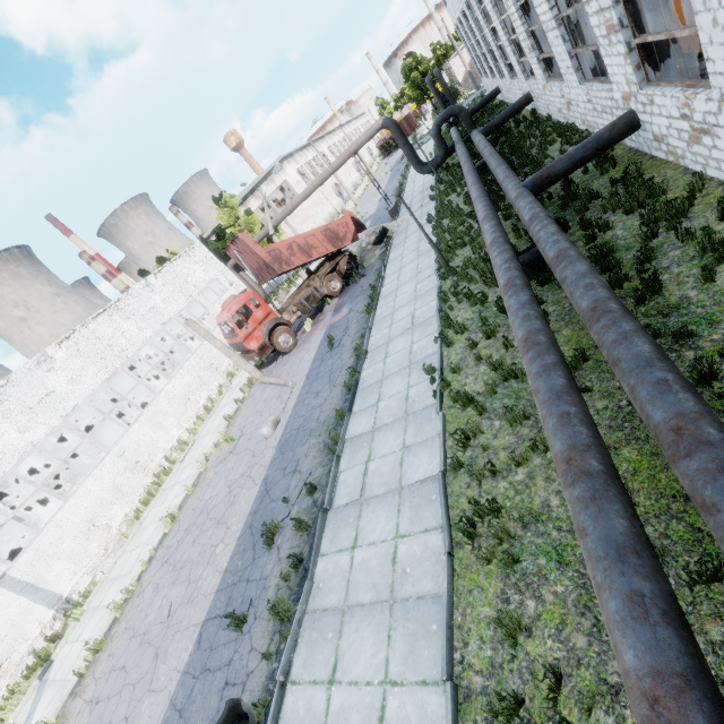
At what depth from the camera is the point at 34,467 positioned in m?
29.2

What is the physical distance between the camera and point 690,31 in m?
6.28

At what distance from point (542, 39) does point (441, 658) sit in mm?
21300

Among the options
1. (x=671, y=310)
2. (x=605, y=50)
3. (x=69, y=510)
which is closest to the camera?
(x=671, y=310)

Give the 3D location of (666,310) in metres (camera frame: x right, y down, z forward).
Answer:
(5.14, -0.87, 6.10)

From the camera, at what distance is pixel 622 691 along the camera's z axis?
3500 mm

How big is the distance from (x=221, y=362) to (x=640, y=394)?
24.9 metres

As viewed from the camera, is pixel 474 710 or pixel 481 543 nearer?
pixel 474 710

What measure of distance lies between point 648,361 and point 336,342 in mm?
12210

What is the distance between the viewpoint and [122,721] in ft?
25.7

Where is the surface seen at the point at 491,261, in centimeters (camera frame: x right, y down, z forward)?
(322, -249, 899)

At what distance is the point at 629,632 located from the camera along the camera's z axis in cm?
281

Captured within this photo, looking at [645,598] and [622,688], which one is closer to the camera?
[645,598]

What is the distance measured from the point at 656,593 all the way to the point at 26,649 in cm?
1946

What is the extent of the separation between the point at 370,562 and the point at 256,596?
10.3 feet

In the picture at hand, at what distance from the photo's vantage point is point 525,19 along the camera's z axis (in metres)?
14.4

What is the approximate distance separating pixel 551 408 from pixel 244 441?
1252cm

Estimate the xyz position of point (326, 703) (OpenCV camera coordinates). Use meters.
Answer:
(-0.52, 4.96, 5.27)

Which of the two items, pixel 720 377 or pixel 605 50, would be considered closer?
pixel 720 377

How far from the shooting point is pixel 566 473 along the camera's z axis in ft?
13.2

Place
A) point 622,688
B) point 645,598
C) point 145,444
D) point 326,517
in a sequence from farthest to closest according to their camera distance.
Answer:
point 145,444 > point 326,517 > point 622,688 > point 645,598

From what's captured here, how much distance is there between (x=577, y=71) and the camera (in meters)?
11.9

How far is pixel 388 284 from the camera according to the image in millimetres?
16500
